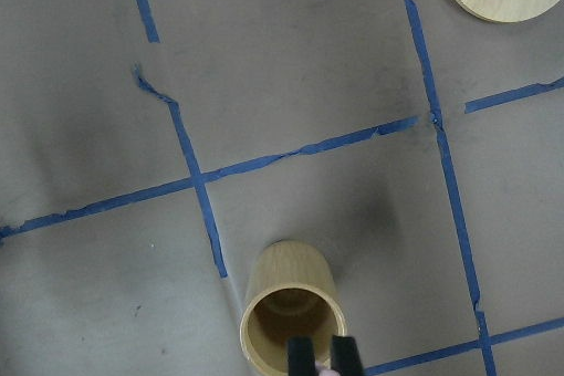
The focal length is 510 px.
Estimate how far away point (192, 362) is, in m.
0.522
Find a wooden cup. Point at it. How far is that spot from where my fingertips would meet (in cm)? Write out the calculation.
Where the fingertips would meet: at (322, 373), depth ≈ 16.0 cm
Wooden cup: at (291, 311), depth ≈ 50.5 cm
Forward = object depth - fingertip depth = 50.5 - 16.0 = 34.5 cm
Right of the fingertips ≈ -0.7 cm
Down from the fingertips ≈ 6.9 cm
Distance = sqrt(forward^2 + right^2 + down^2) = sqrt(34.5^2 + (-0.7)^2 + 6.9^2) = 35.2 cm
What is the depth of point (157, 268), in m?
0.506
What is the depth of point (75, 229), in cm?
49.9
